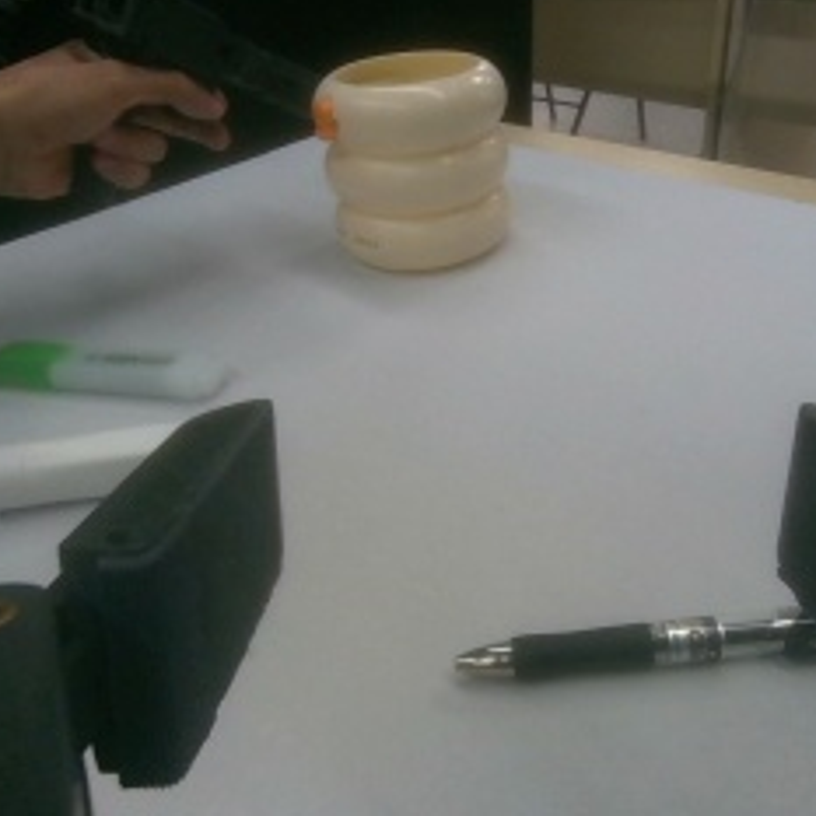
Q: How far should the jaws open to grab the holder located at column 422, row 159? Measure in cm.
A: 9.5 cm
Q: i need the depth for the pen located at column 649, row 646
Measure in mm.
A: 207 mm
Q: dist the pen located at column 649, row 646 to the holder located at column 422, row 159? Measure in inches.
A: 10.6 in
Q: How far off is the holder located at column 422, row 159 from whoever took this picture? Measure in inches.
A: 15.2 in
